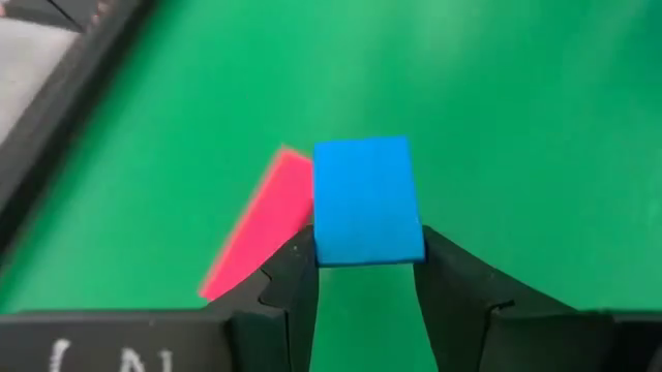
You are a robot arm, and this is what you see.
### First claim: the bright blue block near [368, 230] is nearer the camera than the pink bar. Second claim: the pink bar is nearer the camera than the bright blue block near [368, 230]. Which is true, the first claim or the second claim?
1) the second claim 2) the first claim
2

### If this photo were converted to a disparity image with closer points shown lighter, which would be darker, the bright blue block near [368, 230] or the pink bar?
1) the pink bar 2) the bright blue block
1

